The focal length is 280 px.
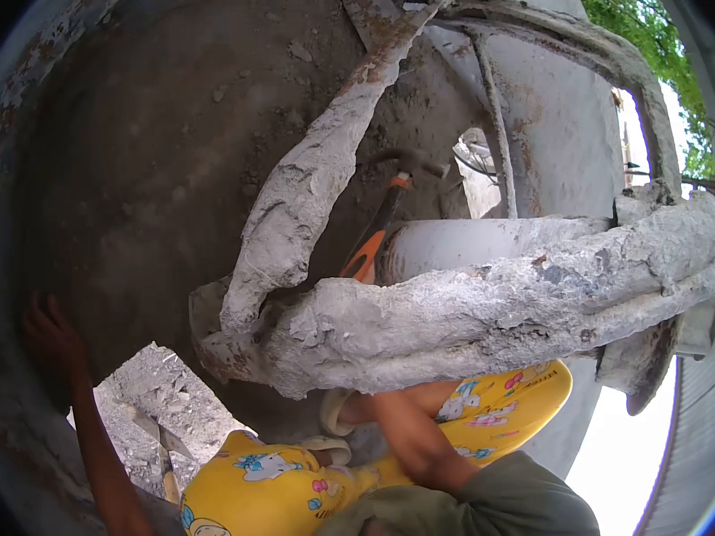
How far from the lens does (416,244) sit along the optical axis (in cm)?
39.4

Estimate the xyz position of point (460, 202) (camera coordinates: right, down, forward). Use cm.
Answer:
(28.4, -18.2, 71.0)

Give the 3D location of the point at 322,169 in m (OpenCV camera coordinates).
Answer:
(-0.021, -0.058, 0.155)

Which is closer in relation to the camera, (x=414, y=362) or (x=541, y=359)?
(x=541, y=359)

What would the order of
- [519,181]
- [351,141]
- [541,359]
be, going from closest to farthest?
[541,359] < [351,141] < [519,181]

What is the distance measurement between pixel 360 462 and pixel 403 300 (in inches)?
25.16

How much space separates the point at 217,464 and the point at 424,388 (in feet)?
1.171

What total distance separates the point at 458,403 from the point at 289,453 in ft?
0.861

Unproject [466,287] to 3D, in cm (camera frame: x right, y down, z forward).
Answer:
(5.3, 0.9, 12.6)

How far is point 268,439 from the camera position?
41.3 cm

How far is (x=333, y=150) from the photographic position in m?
0.158

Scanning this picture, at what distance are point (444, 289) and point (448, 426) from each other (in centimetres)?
35.7

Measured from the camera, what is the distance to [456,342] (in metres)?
0.131

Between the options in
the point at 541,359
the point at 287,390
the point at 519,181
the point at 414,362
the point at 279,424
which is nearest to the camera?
the point at 541,359

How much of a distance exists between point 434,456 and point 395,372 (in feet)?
0.767

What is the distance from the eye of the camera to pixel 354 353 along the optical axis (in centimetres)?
15.3

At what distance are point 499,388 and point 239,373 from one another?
353 mm

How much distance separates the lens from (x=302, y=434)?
46.1cm

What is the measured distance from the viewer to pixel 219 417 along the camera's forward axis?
33.65 inches

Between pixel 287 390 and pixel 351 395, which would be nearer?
pixel 287 390

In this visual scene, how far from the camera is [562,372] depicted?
0.310 m

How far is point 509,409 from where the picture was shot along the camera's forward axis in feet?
1.043

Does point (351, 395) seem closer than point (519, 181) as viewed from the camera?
Yes
